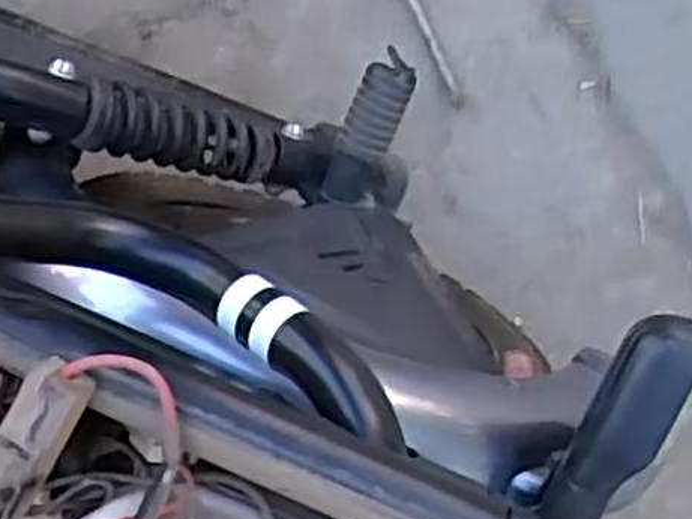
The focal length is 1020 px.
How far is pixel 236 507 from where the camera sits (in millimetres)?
374

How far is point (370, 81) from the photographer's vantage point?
59.6 centimetres

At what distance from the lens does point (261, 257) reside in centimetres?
53.7

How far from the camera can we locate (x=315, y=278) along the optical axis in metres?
0.549

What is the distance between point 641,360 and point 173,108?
1.014ft

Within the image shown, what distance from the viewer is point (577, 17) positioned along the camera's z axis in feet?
2.682

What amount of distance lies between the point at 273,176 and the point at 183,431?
11.48 inches

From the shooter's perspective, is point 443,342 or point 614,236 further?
point 614,236

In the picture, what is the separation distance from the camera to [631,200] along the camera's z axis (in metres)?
0.831

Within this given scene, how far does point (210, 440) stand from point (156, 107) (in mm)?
266

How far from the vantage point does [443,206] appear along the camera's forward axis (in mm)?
841

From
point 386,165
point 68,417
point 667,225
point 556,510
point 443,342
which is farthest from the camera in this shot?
point 667,225

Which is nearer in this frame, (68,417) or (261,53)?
(68,417)

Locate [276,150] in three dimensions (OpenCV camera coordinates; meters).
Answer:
(-0.041, -0.065, 0.611)

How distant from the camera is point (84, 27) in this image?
0.844 metres

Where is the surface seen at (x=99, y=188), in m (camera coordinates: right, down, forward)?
(-0.168, -0.049, 0.688)

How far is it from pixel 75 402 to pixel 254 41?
55.1 cm

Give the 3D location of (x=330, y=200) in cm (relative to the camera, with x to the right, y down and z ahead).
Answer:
(-0.9, -3.6, 61.7)

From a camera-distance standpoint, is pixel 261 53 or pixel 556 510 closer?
pixel 556 510

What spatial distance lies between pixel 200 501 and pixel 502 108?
0.534m

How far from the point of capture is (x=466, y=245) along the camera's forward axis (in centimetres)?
84.4

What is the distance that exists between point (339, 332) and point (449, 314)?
0.066 m

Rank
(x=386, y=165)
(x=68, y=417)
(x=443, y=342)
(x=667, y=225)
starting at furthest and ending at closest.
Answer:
(x=667, y=225), (x=386, y=165), (x=443, y=342), (x=68, y=417)
